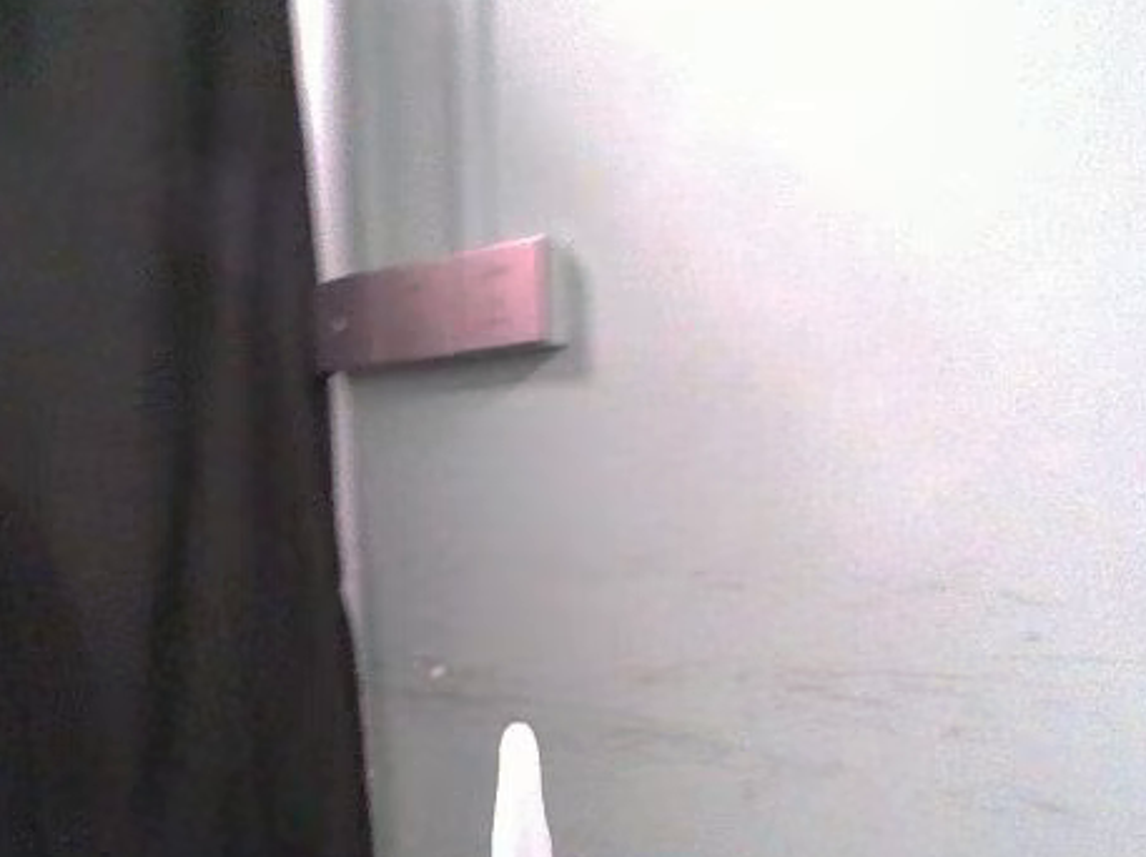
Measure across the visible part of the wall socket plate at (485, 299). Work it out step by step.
True size: about 8.8 cm
Edges: (427, 261), (440, 358)
Apparent size = sqrt((440 - 427)^2 + (358 - 261)^2) = 98 px
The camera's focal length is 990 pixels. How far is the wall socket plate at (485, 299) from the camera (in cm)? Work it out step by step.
Distance = focal length * true size / apparent size = 990 * 8.8 / 98 = 88.9 cm
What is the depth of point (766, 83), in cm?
73.2
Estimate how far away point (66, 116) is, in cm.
86.1
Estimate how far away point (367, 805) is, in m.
0.99
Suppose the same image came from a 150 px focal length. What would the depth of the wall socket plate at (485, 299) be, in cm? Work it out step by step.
Distance = focal length * true size / apparent size = 150 * 8.8 / 98 = 13.5 cm
